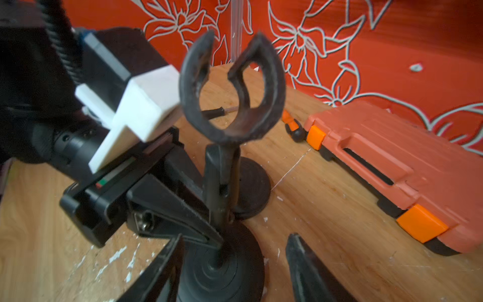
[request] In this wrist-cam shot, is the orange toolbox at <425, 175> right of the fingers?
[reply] Yes.
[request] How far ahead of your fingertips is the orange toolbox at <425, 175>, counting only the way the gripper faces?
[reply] The fingertips would draw level with the orange toolbox at <425, 175> after a forward move of 14.2 centimeters.
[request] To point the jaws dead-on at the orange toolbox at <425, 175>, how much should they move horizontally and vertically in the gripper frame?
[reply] Aligning the claw with the orange toolbox at <425, 175> in the gripper frame takes 27.3 centimeters to the right and 5.6 centimeters down.
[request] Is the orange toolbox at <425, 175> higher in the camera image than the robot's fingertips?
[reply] Yes.
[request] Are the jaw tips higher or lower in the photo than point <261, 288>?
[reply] In the photo, the jaw tips appear higher than point <261, 288>.
